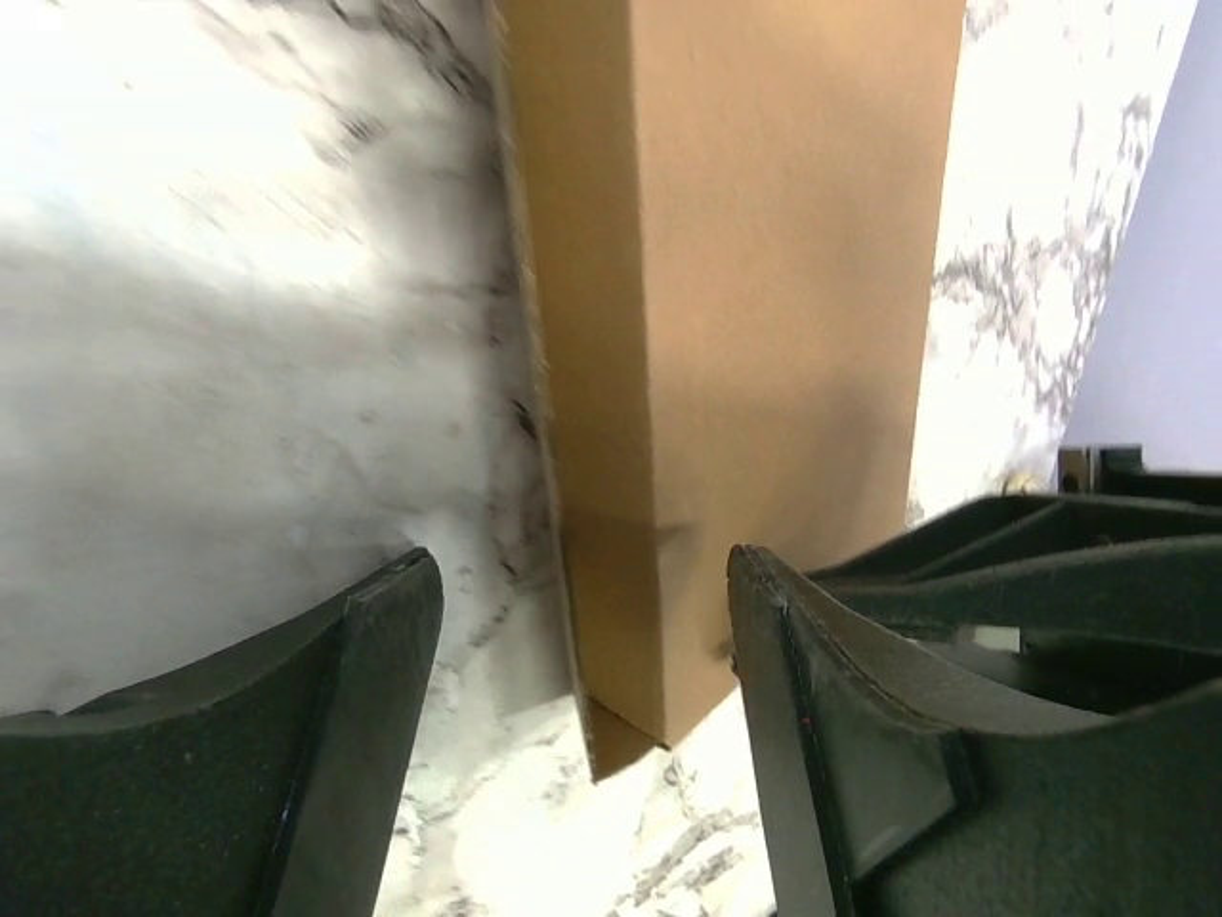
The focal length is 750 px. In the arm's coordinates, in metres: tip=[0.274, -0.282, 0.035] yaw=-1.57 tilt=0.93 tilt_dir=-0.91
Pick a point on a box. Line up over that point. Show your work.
Box: at (728, 163)
Where the gripper would land: (504, 526)
Gap right in the image ≈ 0.028 m
Gap up in the image ≈ 0.074 m
Image right, in the arm's axes = (cos(yaw), sin(yaw)) = (cos(-1.57), sin(-1.57)) = (0.001, -1.000)
Image up, in the arm's axes = (-sin(yaw), cos(yaw)) = (1.000, 0.001)
Move = gap right × image right + gap up × image up = 0.028 × (0.001, -1.000) + 0.074 × (1.000, 0.001) = (0.074, -0.028) m
New position = tip + move = (0.274, -0.282) + (0.074, -0.028) = (0.348, -0.310) m
Distance to move = √(0.074² + (-0.028)²) = 0.079 m
Lined up before moving (within 0.02 m)? 0.079 ≥ 0.02, so no
